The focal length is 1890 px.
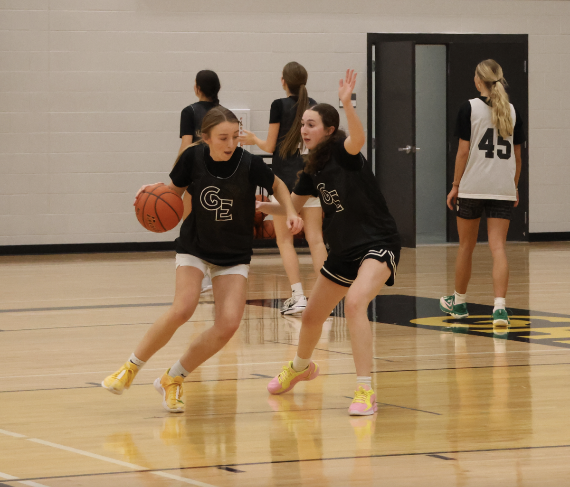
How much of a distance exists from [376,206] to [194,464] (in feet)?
7.46

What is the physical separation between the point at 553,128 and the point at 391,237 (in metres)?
17.5

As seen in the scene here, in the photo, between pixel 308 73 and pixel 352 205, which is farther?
pixel 308 73

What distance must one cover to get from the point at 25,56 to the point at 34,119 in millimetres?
735

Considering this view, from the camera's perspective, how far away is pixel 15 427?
6.84 m

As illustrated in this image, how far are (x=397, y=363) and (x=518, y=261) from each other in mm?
10441

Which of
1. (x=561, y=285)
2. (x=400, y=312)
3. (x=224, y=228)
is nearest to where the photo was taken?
(x=224, y=228)

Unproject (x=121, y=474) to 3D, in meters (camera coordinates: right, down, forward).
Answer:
(-0.49, 0.69, 5.66)

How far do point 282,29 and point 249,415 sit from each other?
15991mm

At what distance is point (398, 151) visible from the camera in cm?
2337

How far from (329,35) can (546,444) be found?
17.4m

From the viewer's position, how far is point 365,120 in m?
23.9

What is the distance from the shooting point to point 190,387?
833 centimetres

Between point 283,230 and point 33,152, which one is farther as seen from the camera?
point 33,152

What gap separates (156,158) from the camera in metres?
22.4

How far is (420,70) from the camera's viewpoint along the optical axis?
26484mm

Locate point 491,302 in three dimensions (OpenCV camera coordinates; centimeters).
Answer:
(149, 42, 1354)

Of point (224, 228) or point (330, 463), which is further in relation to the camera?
point (224, 228)

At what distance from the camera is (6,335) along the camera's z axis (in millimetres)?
11031

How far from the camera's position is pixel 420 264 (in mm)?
19250

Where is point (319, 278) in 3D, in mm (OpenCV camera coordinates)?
(145, 149, 7914)

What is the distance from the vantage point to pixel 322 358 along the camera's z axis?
31.6ft

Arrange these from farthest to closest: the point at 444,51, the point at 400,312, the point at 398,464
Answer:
the point at 444,51, the point at 400,312, the point at 398,464
